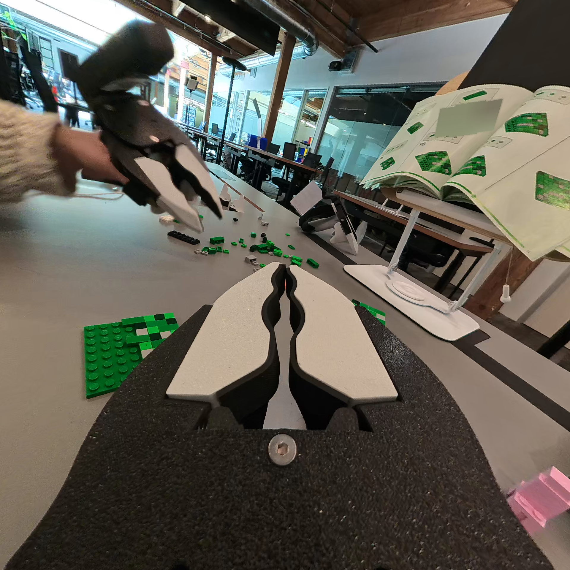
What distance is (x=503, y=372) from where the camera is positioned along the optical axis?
0.319m

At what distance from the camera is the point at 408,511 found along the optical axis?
0.137 feet

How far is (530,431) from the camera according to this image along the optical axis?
0.236m

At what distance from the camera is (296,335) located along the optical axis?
3.31 inches

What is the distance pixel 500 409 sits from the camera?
251 mm

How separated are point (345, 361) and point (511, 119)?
1.470 ft

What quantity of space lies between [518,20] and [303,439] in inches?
25.43

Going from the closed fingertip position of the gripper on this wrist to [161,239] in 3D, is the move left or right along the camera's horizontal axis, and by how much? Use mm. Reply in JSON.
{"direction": "left", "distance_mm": 186}

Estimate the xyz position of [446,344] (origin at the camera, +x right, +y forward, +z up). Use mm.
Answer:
(230, 340, -84)

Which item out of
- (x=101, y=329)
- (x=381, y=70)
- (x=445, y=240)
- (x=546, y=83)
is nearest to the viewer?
(x=101, y=329)

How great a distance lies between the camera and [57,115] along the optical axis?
259mm

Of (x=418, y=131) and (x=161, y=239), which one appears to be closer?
(x=161, y=239)

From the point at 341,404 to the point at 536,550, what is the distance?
3.9 centimetres

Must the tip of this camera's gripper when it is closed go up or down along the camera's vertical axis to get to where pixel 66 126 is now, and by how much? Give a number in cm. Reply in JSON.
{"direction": "up", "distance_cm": 16.3}

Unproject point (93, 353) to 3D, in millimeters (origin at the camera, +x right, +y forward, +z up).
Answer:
(-135, 169, -49)

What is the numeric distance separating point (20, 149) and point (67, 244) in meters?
0.096

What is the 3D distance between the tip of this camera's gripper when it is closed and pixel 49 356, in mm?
170

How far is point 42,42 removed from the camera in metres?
4.136

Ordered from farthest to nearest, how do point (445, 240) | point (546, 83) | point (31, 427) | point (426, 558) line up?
point (445, 240), point (546, 83), point (31, 427), point (426, 558)

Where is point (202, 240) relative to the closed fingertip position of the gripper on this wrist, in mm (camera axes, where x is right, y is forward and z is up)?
(-137, 256, 65)

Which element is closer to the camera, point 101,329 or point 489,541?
point 489,541

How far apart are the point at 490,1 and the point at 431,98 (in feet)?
14.834

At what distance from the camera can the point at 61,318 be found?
18.9cm

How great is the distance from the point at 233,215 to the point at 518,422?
58.3 cm

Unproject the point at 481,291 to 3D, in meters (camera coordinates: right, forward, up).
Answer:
(1.687, 2.058, -0.060)

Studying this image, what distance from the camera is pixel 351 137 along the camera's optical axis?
4.921 meters

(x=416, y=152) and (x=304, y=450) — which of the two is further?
(x=416, y=152)
